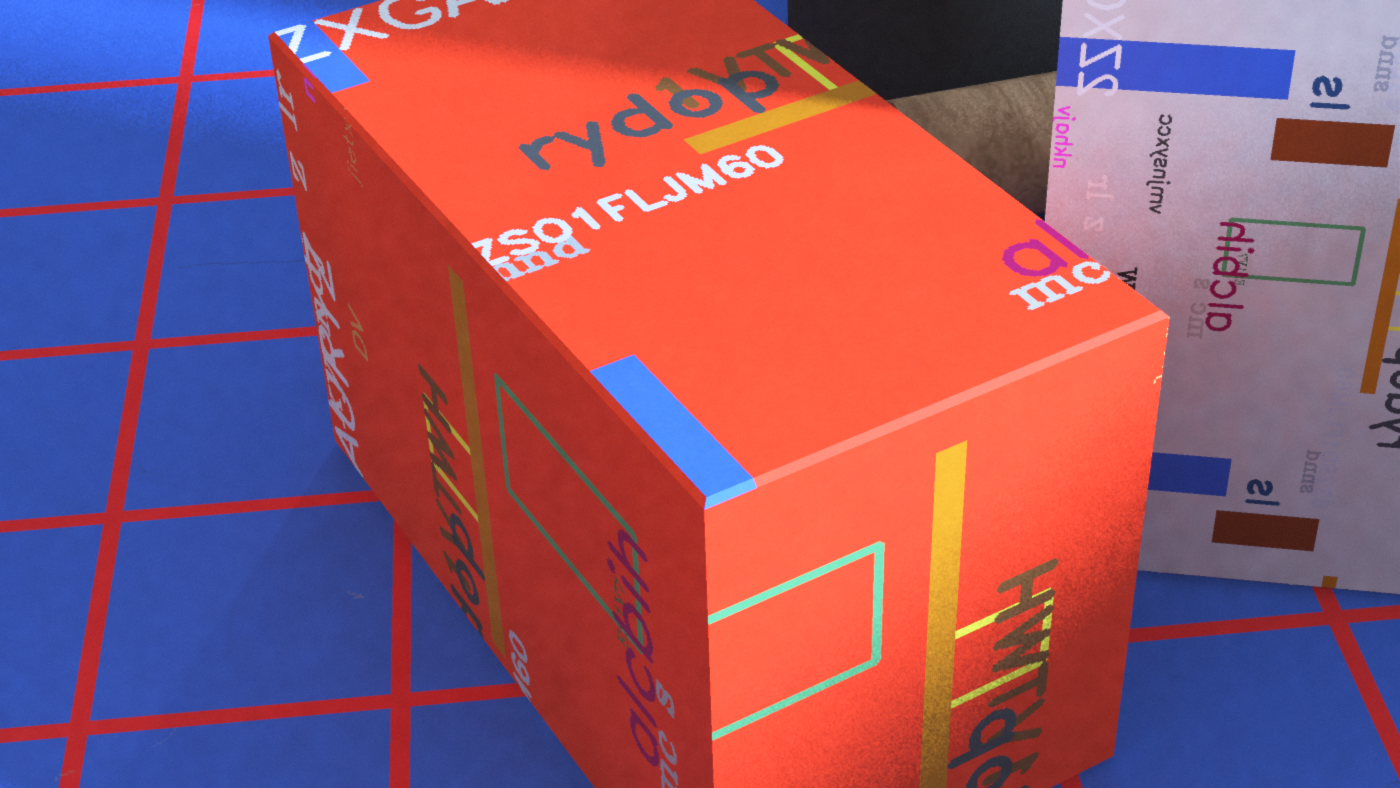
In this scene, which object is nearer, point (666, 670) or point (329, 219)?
point (666, 670)

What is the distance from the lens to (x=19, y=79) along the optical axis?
1.524ft

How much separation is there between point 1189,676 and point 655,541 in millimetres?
104

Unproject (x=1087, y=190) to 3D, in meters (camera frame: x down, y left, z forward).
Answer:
(-0.027, -0.051, 0.298)

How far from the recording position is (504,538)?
0.304m

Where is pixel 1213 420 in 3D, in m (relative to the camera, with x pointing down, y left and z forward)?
(0.004, -0.073, 0.318)

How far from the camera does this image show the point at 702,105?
301 millimetres

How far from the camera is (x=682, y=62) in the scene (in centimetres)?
31.0

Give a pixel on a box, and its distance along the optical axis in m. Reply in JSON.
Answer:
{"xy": [723, 393], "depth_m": 0.252}

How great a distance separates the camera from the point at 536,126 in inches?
11.74

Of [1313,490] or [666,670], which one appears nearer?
[666,670]

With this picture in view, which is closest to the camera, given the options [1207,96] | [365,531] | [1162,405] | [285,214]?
[1207,96]

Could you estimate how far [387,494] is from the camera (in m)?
0.350

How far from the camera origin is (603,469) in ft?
0.856

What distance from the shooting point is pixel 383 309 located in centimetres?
31.7

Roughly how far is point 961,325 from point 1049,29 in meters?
0.179

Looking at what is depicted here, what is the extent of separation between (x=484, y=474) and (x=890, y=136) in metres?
0.070

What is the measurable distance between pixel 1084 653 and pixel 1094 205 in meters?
0.059
